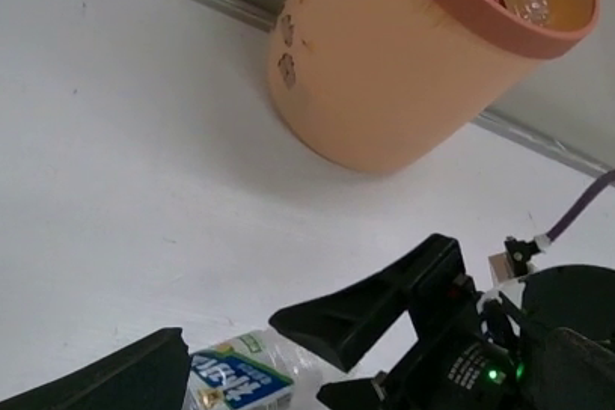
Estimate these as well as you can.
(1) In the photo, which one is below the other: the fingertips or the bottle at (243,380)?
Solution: The bottle at (243,380)
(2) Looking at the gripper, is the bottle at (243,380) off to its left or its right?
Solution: Left
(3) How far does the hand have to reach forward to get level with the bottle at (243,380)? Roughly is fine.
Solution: Around 0.12 m
